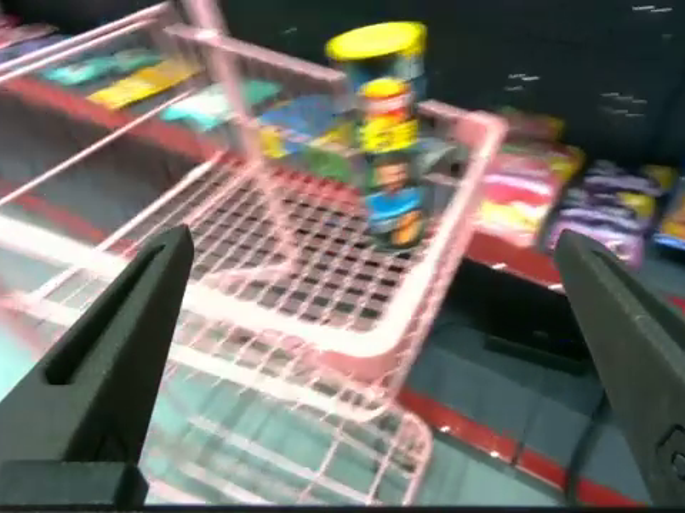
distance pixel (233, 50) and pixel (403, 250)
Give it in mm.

325

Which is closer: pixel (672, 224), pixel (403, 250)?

pixel (403, 250)

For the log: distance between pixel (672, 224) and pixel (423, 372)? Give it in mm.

505

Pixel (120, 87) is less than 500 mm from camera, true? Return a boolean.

False

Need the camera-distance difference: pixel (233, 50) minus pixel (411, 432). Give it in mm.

-274

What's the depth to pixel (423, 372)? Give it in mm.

928

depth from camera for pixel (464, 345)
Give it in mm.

963

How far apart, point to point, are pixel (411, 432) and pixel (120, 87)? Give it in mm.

908

